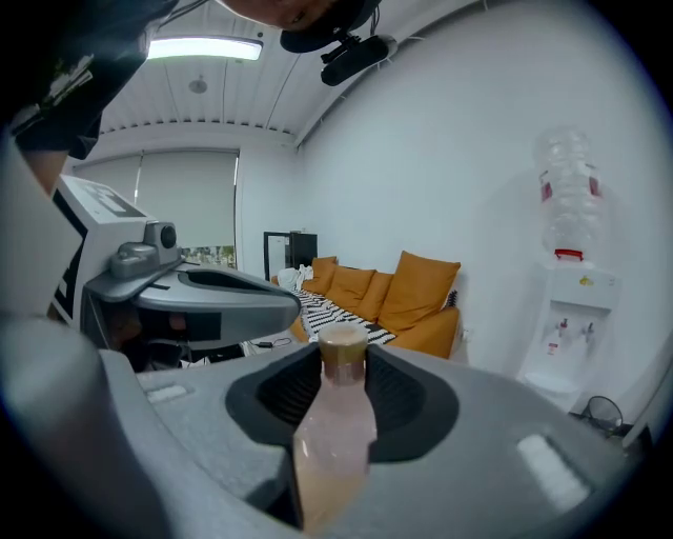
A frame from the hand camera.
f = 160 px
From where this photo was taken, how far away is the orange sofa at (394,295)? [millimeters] 1000 millimeters
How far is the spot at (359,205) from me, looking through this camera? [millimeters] 1514 millimeters
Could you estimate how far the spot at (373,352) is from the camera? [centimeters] 9.1 centimeters
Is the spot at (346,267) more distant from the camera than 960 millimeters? yep
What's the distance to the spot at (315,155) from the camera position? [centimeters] 219.9 centimeters
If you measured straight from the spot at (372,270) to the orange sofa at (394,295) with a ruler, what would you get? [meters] 0.309 meters
